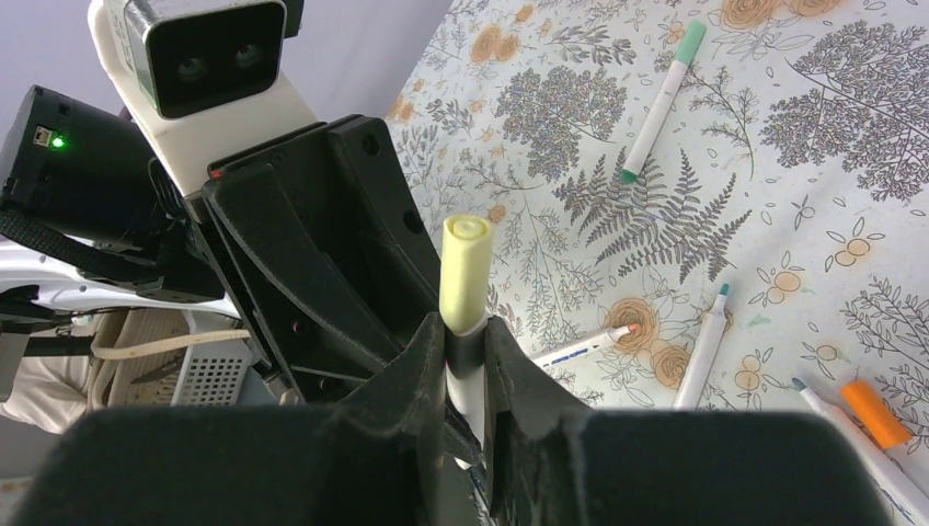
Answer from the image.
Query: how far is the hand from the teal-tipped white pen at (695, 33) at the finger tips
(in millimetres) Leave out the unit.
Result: 314
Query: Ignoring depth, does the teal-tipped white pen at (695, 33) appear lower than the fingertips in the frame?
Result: no
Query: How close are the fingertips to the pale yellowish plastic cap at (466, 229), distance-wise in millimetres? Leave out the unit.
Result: 46
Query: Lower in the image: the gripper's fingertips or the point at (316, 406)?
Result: the point at (316, 406)
